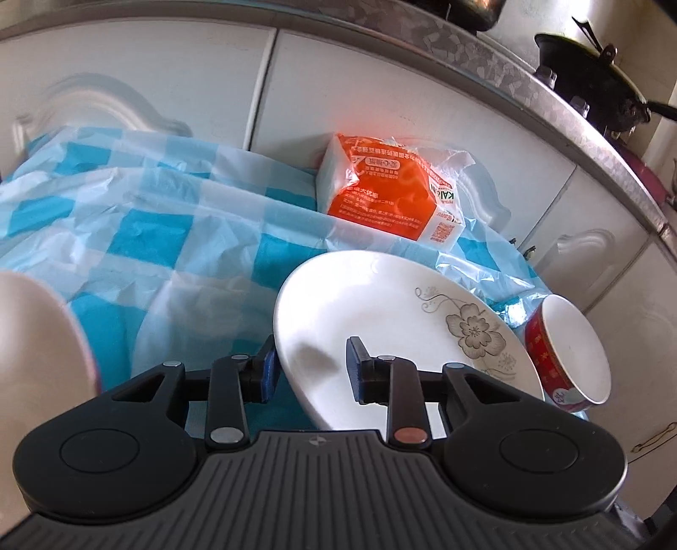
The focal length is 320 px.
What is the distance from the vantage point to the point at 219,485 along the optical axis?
4.6cm

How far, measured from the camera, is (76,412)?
0.055m

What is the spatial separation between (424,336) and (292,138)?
193mm

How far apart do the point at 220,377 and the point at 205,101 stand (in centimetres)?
25.1

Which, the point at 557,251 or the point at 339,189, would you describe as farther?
the point at 557,251

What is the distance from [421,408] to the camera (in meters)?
0.072

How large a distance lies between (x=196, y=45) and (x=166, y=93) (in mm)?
55

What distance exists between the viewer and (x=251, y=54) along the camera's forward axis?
0.676 feet

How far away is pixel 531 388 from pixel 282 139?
0.272 meters

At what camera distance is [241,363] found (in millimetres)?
96

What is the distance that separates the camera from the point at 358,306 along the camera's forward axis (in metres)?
0.190

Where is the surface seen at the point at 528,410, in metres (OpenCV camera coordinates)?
(0.051, 0.034, 0.063)

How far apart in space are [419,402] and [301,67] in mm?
245

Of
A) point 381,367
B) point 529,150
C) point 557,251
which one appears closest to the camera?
point 381,367

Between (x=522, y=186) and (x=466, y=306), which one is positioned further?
(x=522, y=186)

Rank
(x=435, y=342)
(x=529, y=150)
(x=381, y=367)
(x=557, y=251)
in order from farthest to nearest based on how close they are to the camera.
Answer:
1. (x=557, y=251)
2. (x=529, y=150)
3. (x=435, y=342)
4. (x=381, y=367)

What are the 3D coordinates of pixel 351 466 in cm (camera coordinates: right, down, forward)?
(0.4, 3.8, 5.4)

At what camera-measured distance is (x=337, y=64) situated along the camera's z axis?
0.673ft

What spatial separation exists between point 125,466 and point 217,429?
24 millimetres

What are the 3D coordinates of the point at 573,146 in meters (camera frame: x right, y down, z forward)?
(0.301, -0.158, 0.275)

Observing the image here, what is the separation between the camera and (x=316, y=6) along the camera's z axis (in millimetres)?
171

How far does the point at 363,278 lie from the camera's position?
7.68 inches

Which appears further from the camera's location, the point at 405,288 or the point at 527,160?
the point at 527,160
